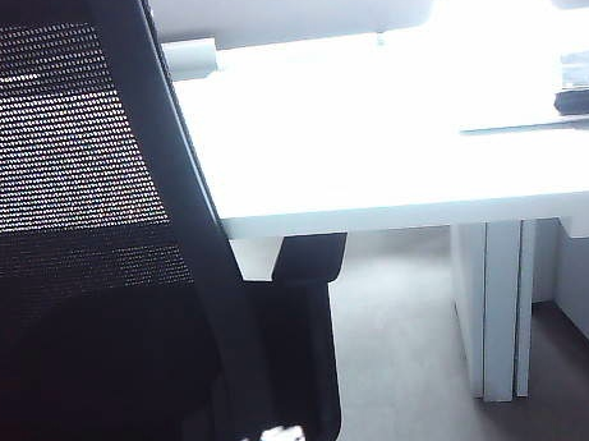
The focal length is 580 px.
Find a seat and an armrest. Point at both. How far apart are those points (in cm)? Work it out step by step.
Seat: pixel (92, 353), depth ≈ 59.4 cm
Armrest: pixel (308, 257), depth ≈ 70.8 cm
Offset across the image ≈ 23.7 cm
Depth offset = 70.8 - 59.4 = 11.4 cm
Total distance = sqrt(offset across the image^2 + depth offset^2) = sqrt(23.7^2 + 11.4^2) = 26.3 cm
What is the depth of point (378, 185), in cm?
56.4
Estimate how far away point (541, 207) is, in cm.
51.0
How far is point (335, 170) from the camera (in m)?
0.611
